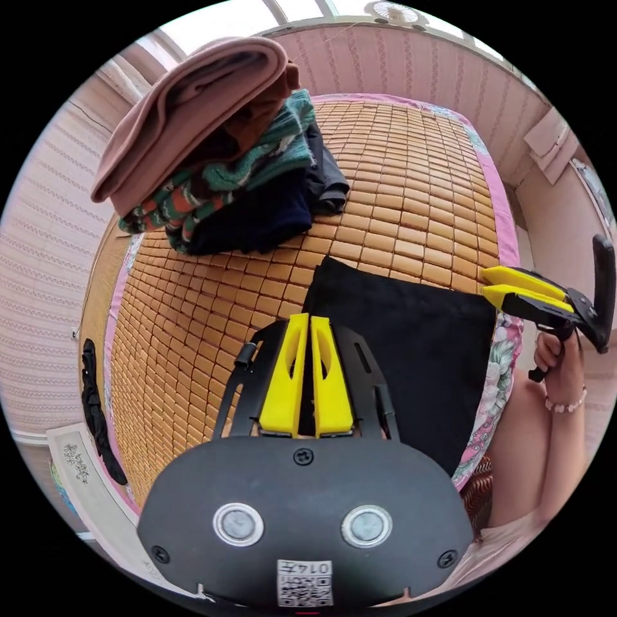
Of the pair pixel (278, 253) and pixel (155, 364), the one farther out is pixel (155, 364).
The distance between the lens and pixel (468, 272) is 202mm.
For pixel (159, 276) versus pixel (388, 455), the deeper object is pixel (159, 276).
A string stretched from pixel (155, 364) to pixel (232, 197) would measure 400mm.
Along the camera's viewing axis, pixel (215, 384) is 275mm out.
The distance separating pixel (388, 455) and pixel (215, 384) is roughly 310mm.
Between pixel (278, 253) and pixel (159, 276), the distance is 345mm.
From where the picture was taken, pixel (232, 197) is about 217mm away.
